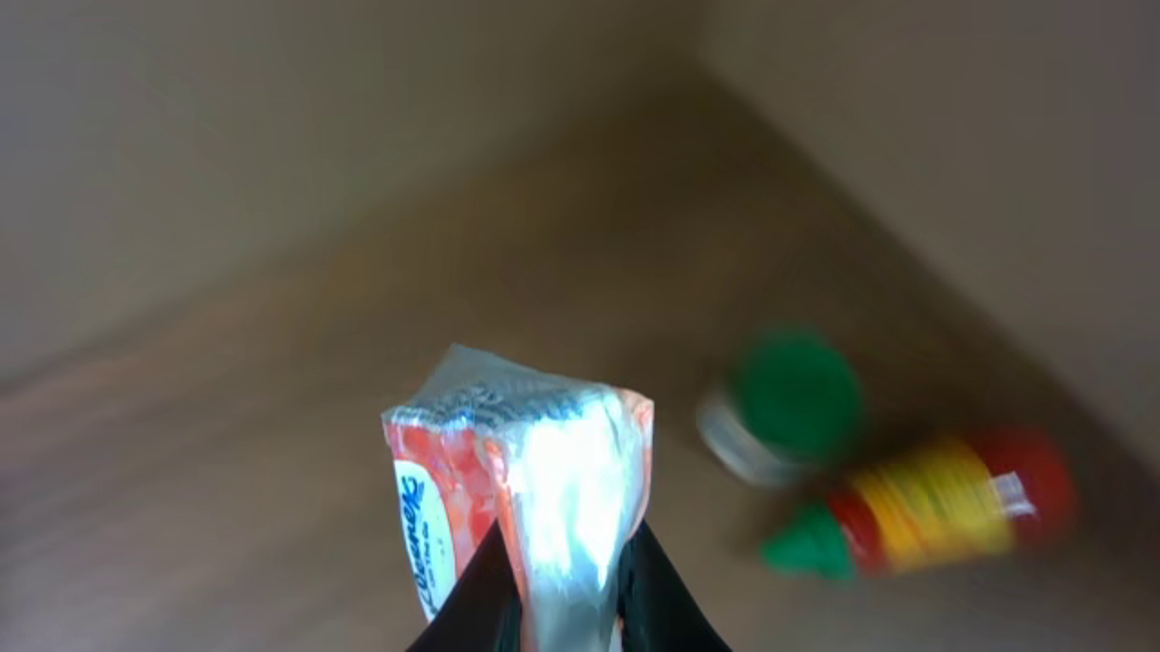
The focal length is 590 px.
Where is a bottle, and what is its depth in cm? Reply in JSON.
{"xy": [972, 498], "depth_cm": 32.7}
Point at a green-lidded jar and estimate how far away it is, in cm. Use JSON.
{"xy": [780, 415], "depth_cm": 32.5}
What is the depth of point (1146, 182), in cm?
33.3
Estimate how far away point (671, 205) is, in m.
0.474
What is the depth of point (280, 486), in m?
0.352
